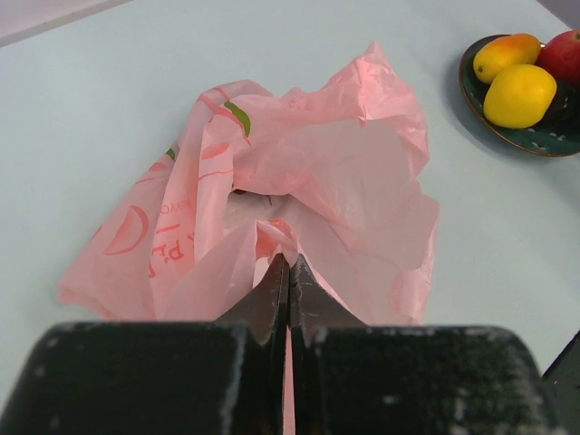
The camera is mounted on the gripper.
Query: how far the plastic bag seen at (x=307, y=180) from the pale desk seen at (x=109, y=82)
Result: ~30.6 cm.
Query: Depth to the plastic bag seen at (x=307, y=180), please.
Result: ~34.4 cm.
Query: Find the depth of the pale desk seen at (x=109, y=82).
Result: ~45.1 cm.
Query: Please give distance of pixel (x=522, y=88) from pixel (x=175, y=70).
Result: ~44.0 cm.
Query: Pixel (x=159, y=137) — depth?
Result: ~43.0 cm.
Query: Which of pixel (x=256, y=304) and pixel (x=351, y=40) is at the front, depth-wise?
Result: Pixel (x=256, y=304).
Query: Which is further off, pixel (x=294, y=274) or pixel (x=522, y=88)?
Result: Pixel (x=522, y=88).
